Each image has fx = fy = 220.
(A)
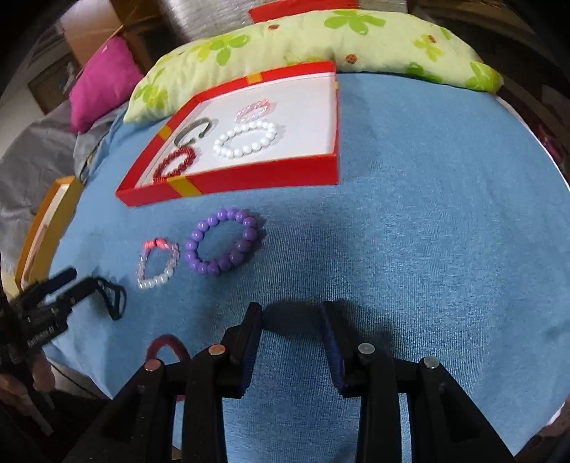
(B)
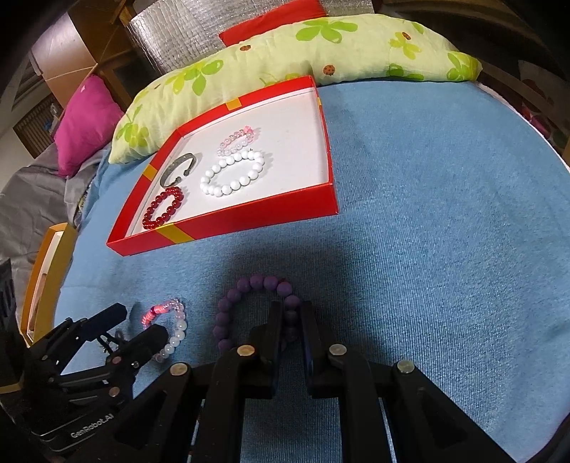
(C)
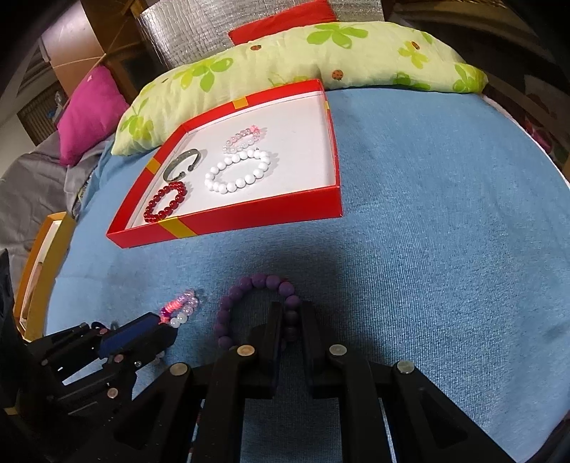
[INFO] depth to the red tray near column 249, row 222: 16.4 cm
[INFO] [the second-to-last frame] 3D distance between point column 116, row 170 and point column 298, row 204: 61.2 cm
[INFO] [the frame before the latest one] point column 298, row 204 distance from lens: 14.2 cm
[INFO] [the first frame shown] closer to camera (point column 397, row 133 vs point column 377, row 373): point column 377, row 373
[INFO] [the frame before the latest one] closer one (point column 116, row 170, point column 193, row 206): point column 193, row 206
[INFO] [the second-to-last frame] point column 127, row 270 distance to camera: 20.7 cm
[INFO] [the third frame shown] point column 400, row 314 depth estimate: 10.9 cm
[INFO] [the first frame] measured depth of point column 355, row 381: 6.5 cm
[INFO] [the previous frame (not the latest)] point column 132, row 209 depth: 24.4 cm
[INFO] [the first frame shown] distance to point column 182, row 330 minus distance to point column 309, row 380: 3.1 cm
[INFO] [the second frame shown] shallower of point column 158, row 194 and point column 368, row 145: point column 368, row 145
